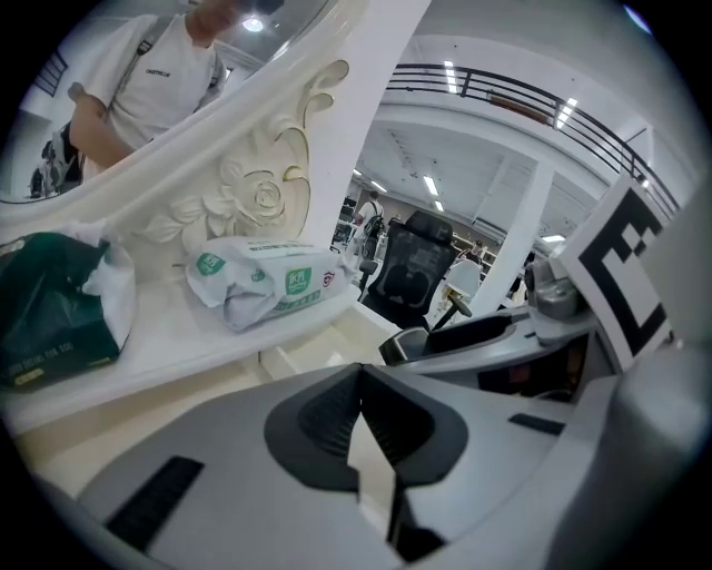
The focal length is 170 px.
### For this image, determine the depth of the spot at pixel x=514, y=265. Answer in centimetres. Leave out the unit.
145.1

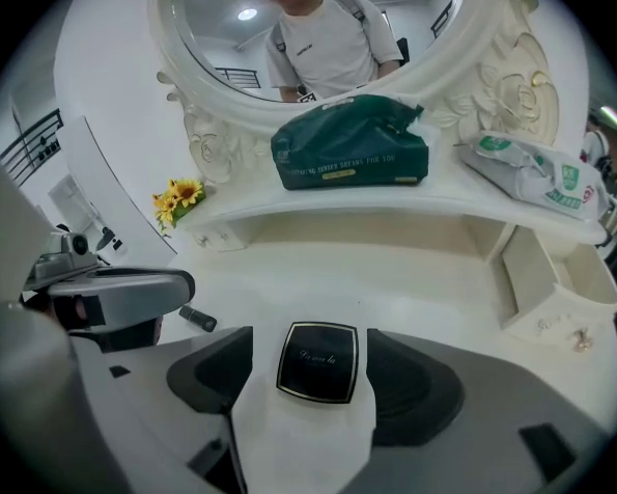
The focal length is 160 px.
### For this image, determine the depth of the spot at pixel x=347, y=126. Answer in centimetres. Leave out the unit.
12.5

